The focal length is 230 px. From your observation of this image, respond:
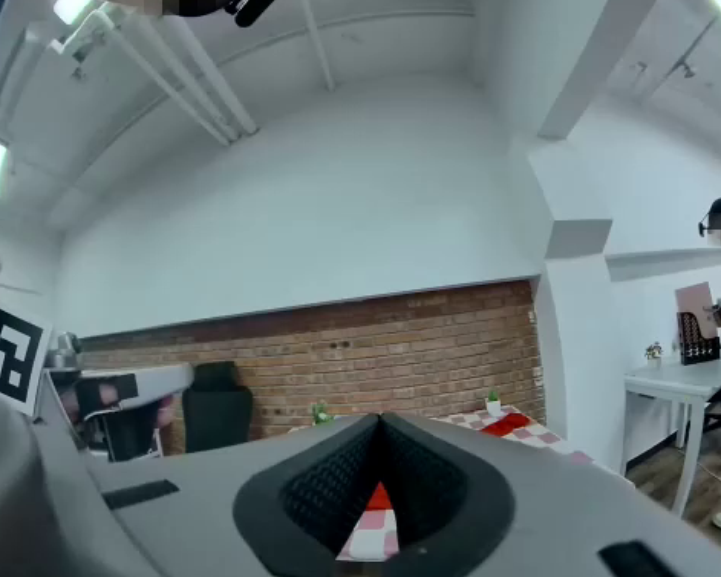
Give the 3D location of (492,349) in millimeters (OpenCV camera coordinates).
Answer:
(694, 322, 1079)

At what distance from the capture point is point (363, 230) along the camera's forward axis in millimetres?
1190

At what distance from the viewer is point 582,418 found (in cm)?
72.8

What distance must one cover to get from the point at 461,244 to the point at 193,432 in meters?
1.86

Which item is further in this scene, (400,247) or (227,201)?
(227,201)

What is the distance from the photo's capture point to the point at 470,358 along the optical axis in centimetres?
109.3

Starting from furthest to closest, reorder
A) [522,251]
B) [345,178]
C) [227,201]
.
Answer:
[227,201] → [345,178] → [522,251]

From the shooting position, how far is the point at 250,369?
130.5 centimetres

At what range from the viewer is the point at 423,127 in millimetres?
1262

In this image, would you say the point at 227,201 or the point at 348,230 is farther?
the point at 227,201

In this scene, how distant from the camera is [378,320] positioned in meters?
1.22

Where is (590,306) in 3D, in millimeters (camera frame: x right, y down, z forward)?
(1135, 76, 829)

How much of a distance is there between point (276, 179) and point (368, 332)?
109.4cm

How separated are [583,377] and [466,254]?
0.86 metres

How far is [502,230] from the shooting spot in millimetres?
1059

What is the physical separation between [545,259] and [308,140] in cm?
157.4

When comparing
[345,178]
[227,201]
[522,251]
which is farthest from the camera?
[227,201]

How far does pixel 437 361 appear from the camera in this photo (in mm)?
1124

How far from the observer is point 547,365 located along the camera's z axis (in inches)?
37.40

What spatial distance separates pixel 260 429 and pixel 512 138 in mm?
2211

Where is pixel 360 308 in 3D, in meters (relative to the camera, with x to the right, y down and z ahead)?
(-0.001, 0.109, 1.254)

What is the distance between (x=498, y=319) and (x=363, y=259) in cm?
78.8

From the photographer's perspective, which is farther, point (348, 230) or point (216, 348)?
point (216, 348)
